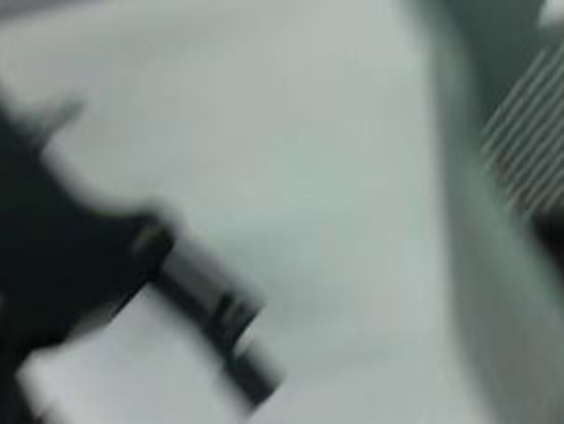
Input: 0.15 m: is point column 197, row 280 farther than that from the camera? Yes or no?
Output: yes
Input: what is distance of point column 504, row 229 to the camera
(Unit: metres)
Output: 0.327
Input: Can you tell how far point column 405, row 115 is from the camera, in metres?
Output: 0.582
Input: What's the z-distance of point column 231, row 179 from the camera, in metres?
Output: 0.567
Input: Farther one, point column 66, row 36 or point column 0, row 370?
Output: point column 66, row 36
